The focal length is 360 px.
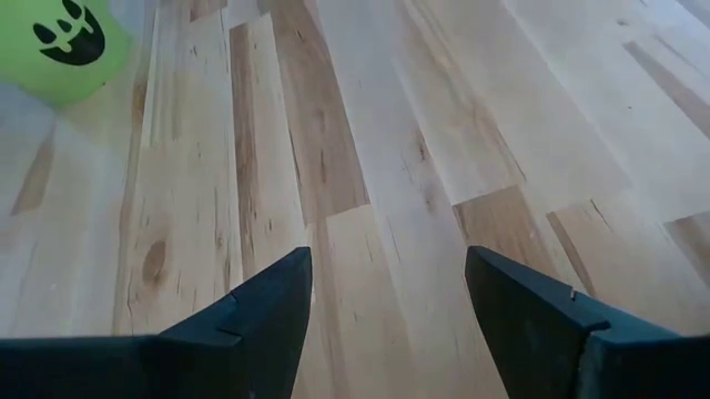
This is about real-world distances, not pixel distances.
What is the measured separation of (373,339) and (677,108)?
0.207m

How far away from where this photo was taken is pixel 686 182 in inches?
6.97

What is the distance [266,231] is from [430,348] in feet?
0.397

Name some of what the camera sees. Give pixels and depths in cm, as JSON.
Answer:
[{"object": "lime green bucket", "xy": [67, 40], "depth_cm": 30.9}]

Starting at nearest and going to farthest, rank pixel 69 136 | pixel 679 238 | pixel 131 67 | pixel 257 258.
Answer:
pixel 679 238 < pixel 257 258 < pixel 69 136 < pixel 131 67

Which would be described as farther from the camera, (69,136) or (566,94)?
(69,136)

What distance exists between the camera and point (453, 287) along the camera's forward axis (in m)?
0.184

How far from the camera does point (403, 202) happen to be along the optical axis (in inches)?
8.38

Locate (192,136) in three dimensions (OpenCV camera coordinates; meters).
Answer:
(-0.137, -0.052, 0.288)

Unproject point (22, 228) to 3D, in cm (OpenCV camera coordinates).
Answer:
(-27.8, 2.3, 29.1)

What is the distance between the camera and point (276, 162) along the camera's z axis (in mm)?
253

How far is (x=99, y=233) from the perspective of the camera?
267 millimetres

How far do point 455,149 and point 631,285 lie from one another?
0.369 feet

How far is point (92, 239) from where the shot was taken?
0.266 m

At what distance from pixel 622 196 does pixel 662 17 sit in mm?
132

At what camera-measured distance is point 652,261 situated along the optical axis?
166mm

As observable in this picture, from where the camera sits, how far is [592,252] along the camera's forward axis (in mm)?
174

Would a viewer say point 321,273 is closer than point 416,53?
Yes
